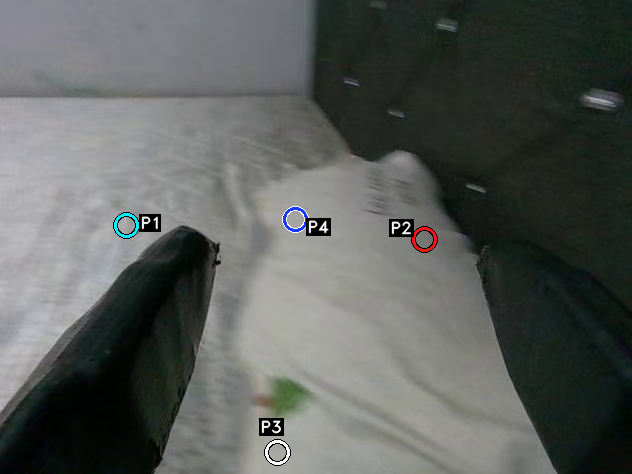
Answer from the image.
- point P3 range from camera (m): 0.32
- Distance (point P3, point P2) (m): 0.27
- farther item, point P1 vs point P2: point P1
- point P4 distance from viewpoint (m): 0.52
